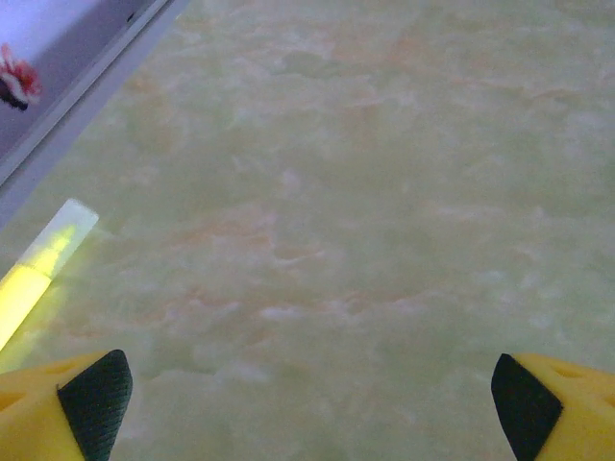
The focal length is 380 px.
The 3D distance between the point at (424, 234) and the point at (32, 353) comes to 16.6 centimetres.
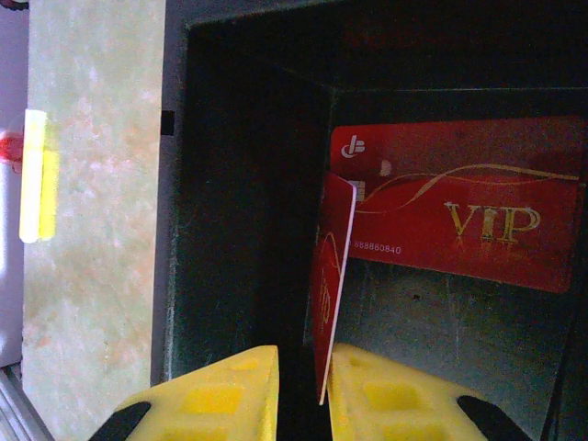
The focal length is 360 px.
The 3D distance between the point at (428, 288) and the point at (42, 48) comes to 38.8 centimetres.
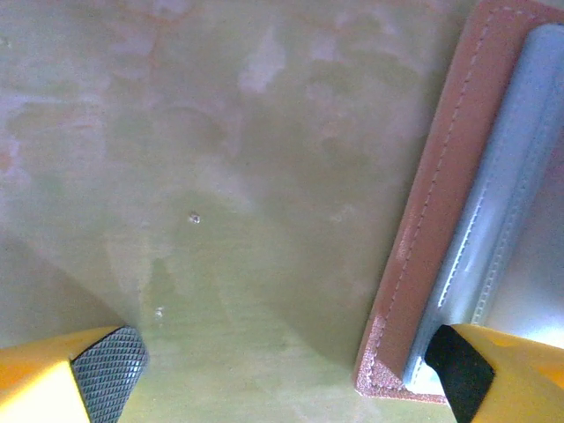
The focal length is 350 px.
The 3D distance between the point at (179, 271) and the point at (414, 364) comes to 6.7 centimetres.
